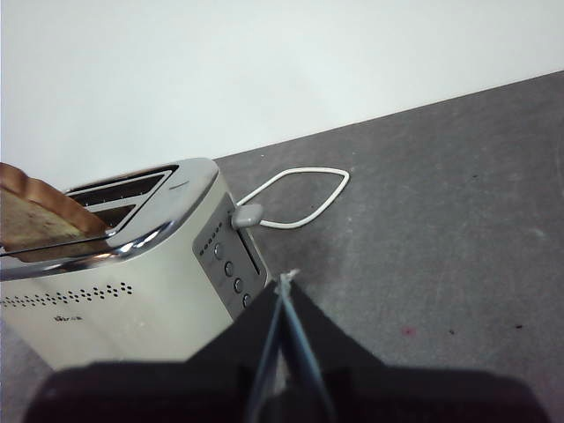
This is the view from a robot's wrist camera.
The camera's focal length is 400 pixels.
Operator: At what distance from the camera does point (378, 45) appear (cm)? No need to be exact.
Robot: 71 cm
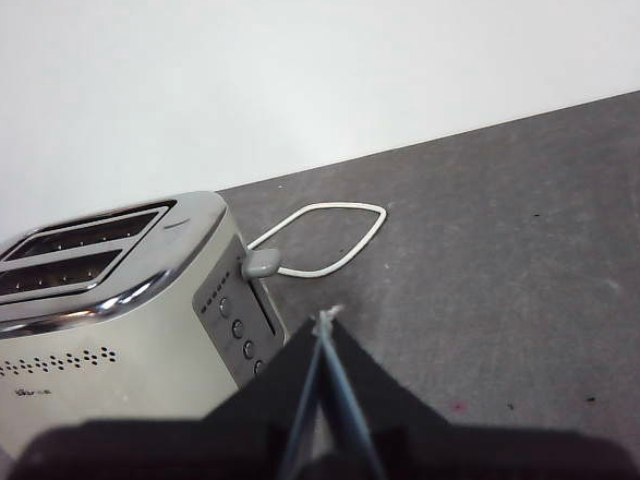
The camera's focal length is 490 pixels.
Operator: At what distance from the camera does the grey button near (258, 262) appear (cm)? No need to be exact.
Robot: 37 cm
